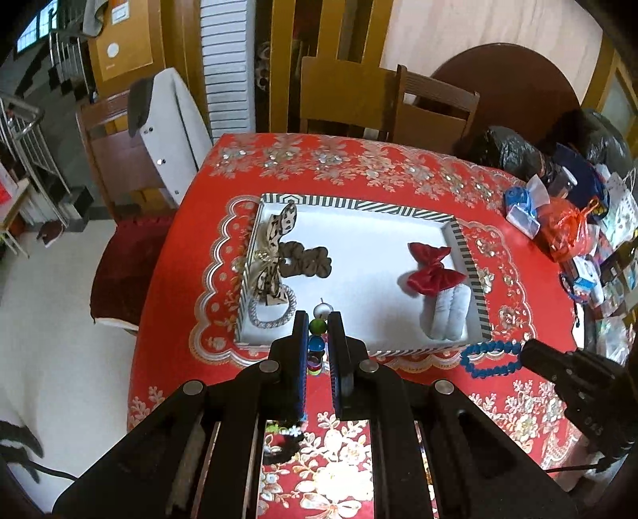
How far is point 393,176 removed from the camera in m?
0.482

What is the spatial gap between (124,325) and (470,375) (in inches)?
32.58

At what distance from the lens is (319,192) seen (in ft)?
1.400

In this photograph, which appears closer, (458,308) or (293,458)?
(293,458)

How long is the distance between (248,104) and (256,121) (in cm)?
21.0

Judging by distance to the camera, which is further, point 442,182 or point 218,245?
point 442,182

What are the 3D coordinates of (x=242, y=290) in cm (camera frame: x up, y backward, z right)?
(-3.3, -27.0, -8.3)

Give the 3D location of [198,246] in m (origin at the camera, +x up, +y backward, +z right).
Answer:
(0.023, -0.340, -0.176)

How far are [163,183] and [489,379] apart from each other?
100.8cm

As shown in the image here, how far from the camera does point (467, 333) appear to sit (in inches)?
11.74

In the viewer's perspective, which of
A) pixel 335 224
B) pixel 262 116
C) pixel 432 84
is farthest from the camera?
pixel 262 116

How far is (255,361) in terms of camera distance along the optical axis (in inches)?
10.29

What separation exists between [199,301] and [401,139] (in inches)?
35.56

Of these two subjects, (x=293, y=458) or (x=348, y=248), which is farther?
(x=348, y=248)

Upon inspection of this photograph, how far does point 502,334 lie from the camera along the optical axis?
0.304 meters

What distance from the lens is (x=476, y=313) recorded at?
0.299 meters

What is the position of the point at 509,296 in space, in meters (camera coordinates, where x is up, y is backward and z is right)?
(-0.065, -0.345, 0.353)

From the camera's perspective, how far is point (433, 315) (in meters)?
0.312

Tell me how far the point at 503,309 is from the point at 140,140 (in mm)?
1047

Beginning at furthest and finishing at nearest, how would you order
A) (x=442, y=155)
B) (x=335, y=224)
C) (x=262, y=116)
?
(x=262, y=116) > (x=442, y=155) > (x=335, y=224)

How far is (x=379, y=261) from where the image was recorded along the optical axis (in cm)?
35.2

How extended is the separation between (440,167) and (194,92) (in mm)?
956

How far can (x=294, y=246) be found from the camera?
331 millimetres
